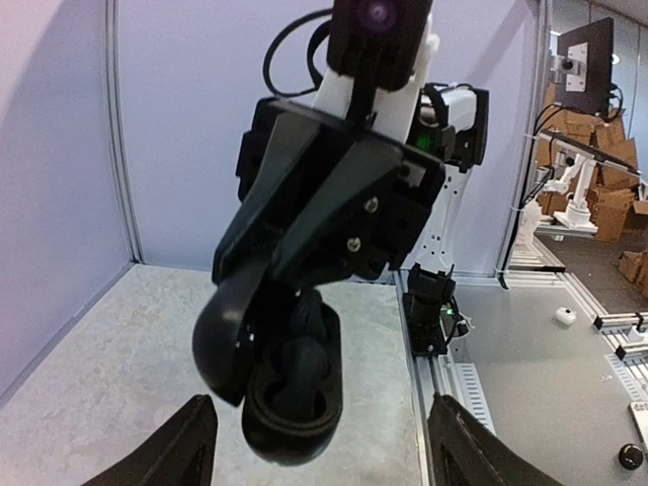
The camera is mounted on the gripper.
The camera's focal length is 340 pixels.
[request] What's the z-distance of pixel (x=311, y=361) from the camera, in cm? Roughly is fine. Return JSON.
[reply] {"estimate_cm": 8}
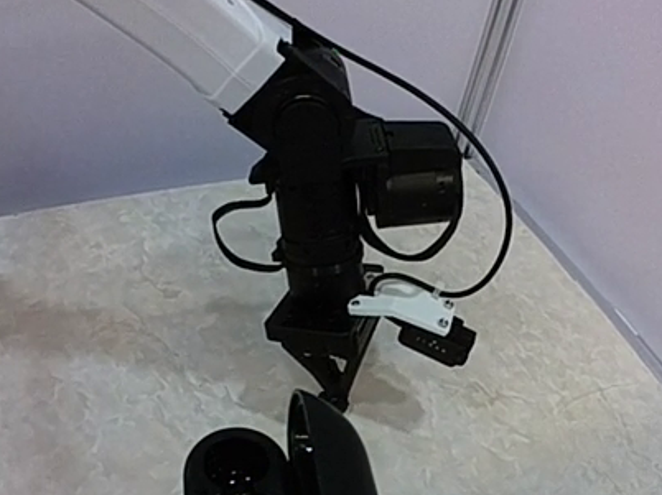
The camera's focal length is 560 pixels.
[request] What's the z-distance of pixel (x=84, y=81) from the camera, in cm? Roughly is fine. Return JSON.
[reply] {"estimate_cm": 60}
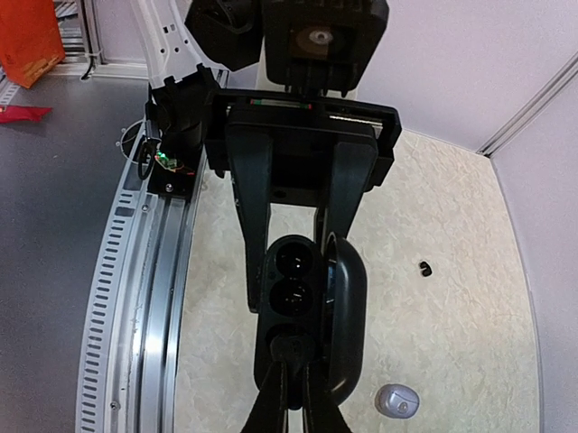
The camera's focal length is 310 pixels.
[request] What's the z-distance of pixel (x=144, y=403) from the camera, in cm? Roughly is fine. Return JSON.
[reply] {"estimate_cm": 30}
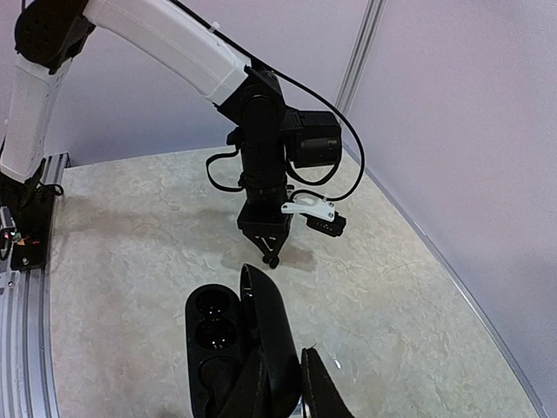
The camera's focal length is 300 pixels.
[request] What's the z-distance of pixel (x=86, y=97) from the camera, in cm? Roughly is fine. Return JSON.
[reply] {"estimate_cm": 51}
